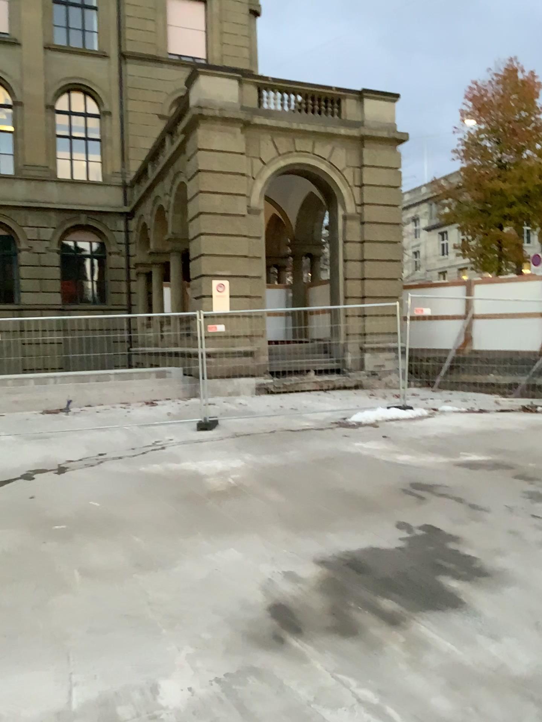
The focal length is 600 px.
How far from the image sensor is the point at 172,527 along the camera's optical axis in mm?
4770

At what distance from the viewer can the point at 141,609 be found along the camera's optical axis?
133 inches

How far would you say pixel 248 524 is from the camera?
4.77m

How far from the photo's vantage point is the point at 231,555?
4133 mm

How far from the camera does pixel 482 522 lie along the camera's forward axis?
181 inches

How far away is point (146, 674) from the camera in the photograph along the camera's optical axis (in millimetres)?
2721

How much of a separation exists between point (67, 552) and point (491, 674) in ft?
9.67

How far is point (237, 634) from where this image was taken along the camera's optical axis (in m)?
3.04

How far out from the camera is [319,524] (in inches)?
185

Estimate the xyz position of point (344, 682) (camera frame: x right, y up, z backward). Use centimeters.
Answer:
(32, -143, -260)

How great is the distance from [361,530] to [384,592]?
3.58 ft

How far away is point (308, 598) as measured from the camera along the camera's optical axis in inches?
135

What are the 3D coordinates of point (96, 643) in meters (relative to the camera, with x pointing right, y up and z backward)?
(-0.88, -1.46, -3.02)

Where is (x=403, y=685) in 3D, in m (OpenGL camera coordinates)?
(0.57, -1.42, -2.56)
